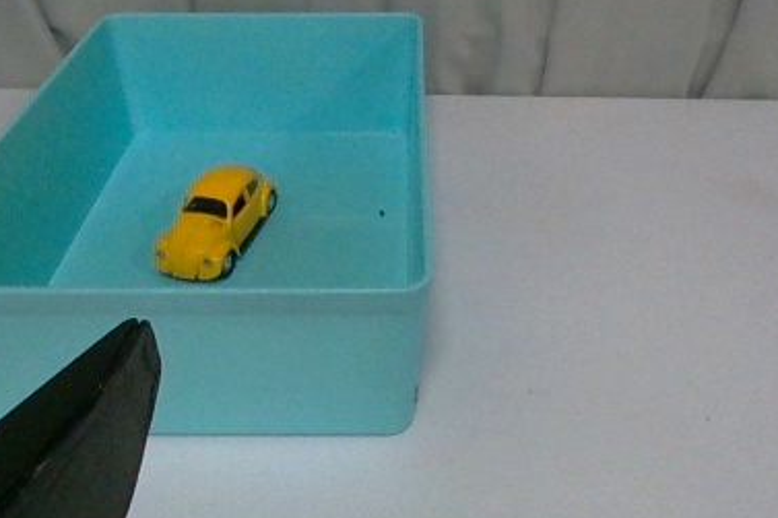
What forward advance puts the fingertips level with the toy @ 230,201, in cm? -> 33.2 centimeters
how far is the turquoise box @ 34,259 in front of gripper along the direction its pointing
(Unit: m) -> 0.305 meters
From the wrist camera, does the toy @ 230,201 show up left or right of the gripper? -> left
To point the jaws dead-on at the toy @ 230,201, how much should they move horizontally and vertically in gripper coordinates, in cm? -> left 11.0 centimeters and down 20.1 centimeters
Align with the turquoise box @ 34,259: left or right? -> left
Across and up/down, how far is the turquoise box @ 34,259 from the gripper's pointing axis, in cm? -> left 22.2 centimeters and down 22.3 centimeters
